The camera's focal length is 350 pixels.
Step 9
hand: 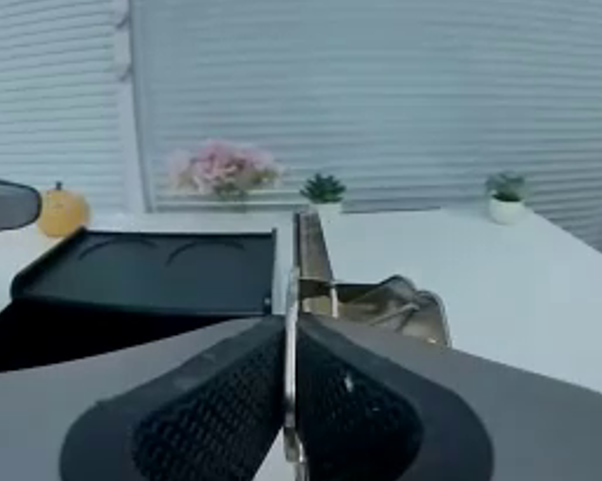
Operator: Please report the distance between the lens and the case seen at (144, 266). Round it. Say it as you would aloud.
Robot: Thirty-six centimetres.
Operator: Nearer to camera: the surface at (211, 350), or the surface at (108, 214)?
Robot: The surface at (211, 350).
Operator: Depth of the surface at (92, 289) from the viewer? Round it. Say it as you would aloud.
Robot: Thirty-two centimetres.
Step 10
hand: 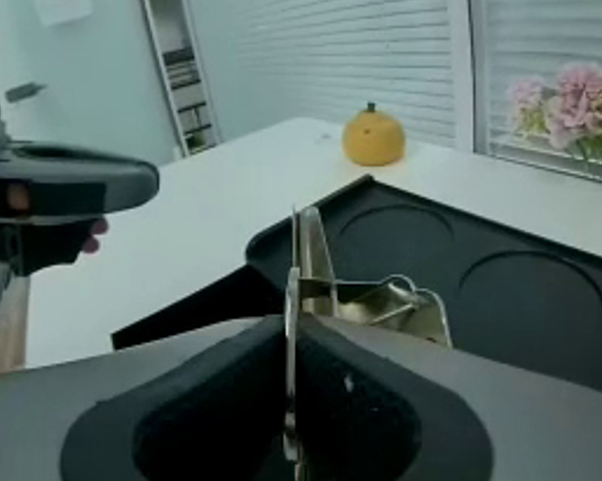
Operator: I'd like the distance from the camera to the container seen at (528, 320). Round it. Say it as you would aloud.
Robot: Nineteen centimetres.
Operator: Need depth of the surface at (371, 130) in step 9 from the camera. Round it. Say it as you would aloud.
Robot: Sixty-three centimetres.
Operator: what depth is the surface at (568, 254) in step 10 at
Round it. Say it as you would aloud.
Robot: Twenty-one centimetres.
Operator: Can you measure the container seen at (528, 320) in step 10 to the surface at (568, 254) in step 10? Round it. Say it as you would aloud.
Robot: Six centimetres.
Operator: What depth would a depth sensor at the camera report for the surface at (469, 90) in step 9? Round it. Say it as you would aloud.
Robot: Sixty centimetres.
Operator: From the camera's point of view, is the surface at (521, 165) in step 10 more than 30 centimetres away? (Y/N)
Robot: Y.
